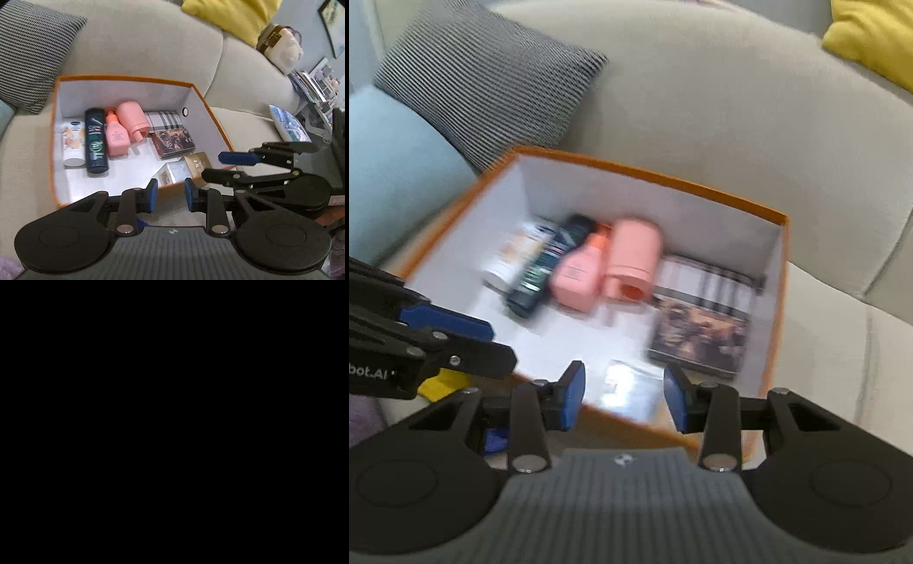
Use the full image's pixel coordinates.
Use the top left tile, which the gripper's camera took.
Width-wise, the pink bottle at <116, 138> comes in at 4 centimetres.
Between the pink bottle at <116, 138> and the sofa at <151, 43>, the one closer to the camera is the pink bottle.
The 3D distance between the pink container at <132, 120> and the dark bottle at <94, 140> comes to 8 centimetres.
In camera coordinates, the pink container at <132, 120> has a depth of 31 centimetres.
distance from the gold box at <198, 161> to the pink bottle at <116, 138> is roughly 17 centimetres
As far as I can tell, the dark bottle at <94, 140> is 27 centimetres from the camera.
